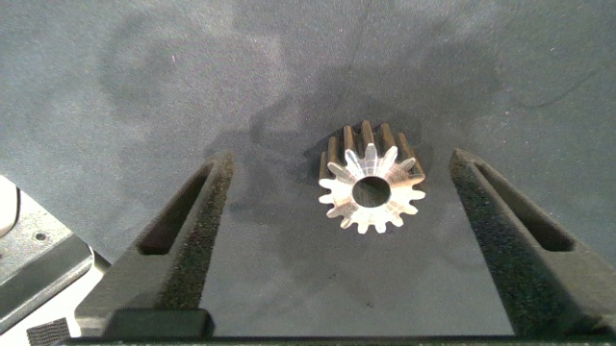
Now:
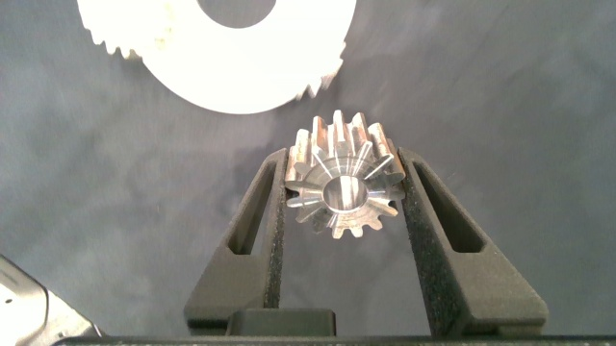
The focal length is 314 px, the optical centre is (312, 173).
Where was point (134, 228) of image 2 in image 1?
[129, 92]
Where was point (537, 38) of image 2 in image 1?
out of view
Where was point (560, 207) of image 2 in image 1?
out of view
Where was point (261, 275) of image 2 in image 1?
on the gripper
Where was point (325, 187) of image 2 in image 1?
moved
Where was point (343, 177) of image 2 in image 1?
moved
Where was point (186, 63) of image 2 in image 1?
out of view
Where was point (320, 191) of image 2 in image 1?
moved
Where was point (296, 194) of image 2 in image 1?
on the gripper
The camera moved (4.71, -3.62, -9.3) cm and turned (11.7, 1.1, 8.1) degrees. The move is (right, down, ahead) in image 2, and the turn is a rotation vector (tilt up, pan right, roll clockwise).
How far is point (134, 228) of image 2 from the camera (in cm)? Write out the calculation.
Same point in image 1: (129, 92)
Lens distortion: small
Without the rotation = (129, 92) rotated by (-11.7, -1.1, -8.1) degrees = (120, 183)
Shift in y = 183 - 228 = -45 px
Pixels from centre = 183 - 173 = 10 px
Depth = (focal length × move down - pixels from centre × move ahead) / shift = (314 × (-3.62) - 10 × (-9.3)) / (-45) = (-1136.68 - (-93)) / (-45) = -1043.68 / (-45) = 23.2 cm
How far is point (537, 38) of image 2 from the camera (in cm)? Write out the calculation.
Same point in image 1: out of view, so can't triangulate
Depth ≈ 18.9 cm
